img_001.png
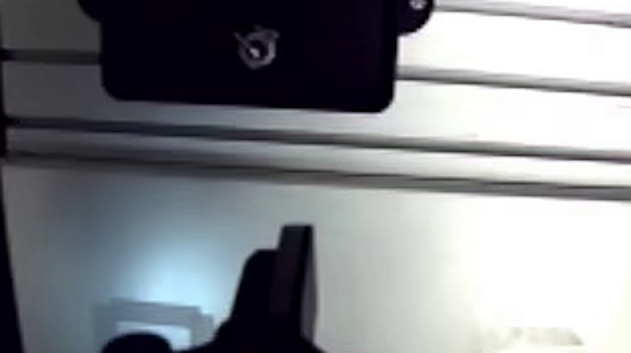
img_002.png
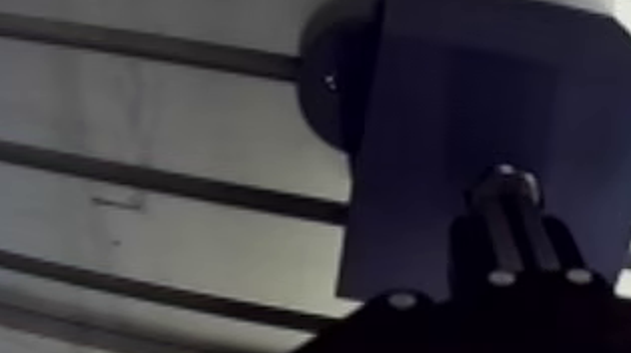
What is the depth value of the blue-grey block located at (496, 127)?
0.178 m

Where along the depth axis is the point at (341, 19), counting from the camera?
0.242 m

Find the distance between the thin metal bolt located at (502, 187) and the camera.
0.174 m

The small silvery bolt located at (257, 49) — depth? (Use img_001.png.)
0.510 m

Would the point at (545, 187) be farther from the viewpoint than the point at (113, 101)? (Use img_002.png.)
no

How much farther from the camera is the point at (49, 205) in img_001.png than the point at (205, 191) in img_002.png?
0.272 m

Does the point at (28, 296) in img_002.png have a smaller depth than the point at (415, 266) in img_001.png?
yes

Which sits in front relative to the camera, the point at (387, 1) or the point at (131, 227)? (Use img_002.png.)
the point at (387, 1)

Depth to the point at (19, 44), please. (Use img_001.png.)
0.527 m

